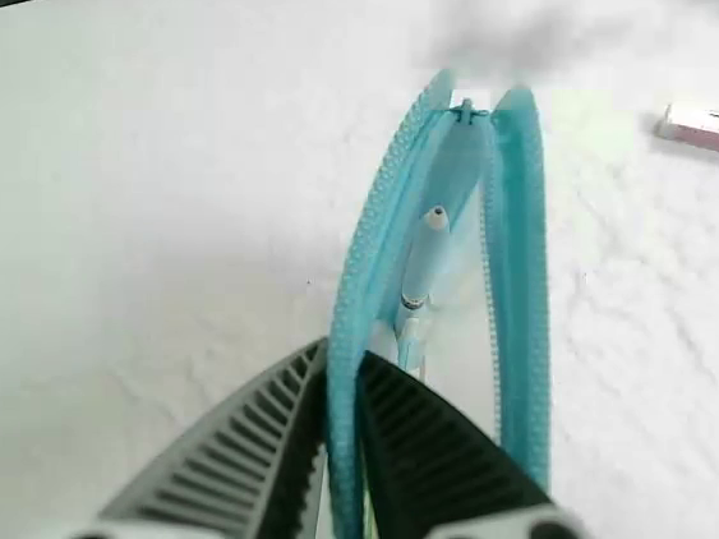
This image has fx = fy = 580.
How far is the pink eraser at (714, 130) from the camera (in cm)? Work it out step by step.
Physical size: about 2.3 cm
Edge pixels: (710, 149), (718, 112)
Size in pixels = sqrt((718 - 710)^2 + (149 - 112)^2) = 38 px
Depth = focal length * physical size / size in pixels = 580 * 2.3 / 38 = 35.1 cm
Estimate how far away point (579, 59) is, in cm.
38.6
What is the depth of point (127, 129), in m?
0.39
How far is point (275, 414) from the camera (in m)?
0.10
